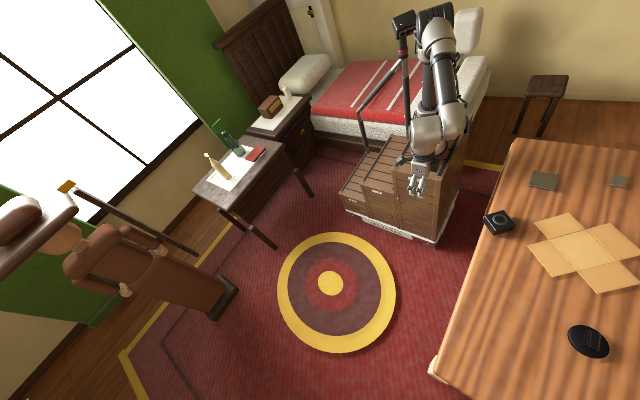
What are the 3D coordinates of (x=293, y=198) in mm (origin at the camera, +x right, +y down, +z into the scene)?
(-292, -17, 2597)

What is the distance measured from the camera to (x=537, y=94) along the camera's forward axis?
1.800 m

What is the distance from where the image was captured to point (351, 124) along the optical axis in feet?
7.446

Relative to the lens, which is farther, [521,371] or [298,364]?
[298,364]

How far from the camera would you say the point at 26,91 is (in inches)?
70.83

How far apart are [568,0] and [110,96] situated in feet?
12.475

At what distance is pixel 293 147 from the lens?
2.475 meters

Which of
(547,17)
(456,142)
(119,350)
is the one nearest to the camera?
(456,142)

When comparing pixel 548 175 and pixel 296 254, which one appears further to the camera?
pixel 296 254

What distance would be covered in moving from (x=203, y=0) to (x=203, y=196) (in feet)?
6.185

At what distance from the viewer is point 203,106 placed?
98.05 inches

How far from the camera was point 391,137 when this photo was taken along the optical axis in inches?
68.84

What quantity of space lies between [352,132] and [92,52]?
7.754ft

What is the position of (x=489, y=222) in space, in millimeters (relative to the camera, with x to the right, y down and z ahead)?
(710, 94, 986)

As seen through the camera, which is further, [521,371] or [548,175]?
[548,175]

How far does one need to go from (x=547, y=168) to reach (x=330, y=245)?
147.3cm

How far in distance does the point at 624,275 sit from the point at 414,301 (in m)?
1.036

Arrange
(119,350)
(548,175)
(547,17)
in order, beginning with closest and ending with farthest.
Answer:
(548,175)
(547,17)
(119,350)

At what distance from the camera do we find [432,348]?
146.7cm

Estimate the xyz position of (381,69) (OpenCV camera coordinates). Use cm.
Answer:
(62.6, -132.9, 239.7)

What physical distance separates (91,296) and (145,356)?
76.7cm

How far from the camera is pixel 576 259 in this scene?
2.804 ft

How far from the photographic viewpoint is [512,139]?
2124mm
